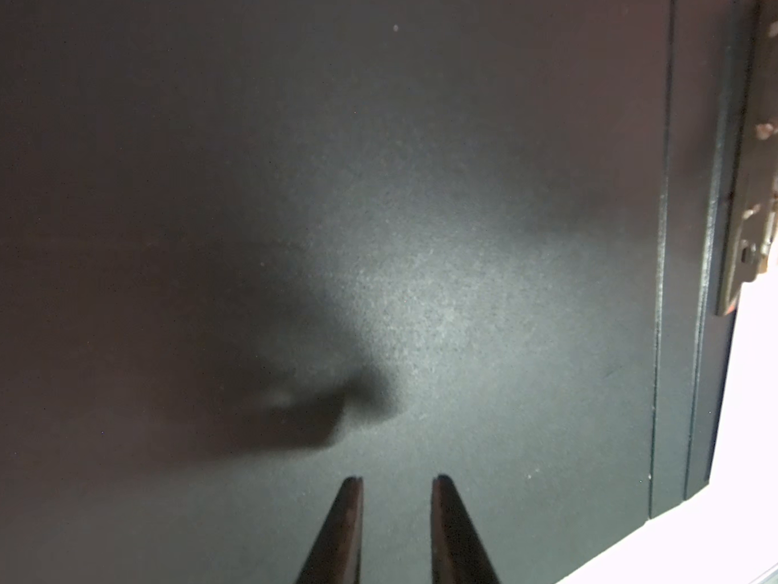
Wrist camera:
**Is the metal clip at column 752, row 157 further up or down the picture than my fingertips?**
Up

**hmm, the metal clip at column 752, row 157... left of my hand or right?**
Right

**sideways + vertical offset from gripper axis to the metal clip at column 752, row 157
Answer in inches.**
4.6 in right; 2.7 in up

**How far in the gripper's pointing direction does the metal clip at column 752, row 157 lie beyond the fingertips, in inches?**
Roughly 2.5 in

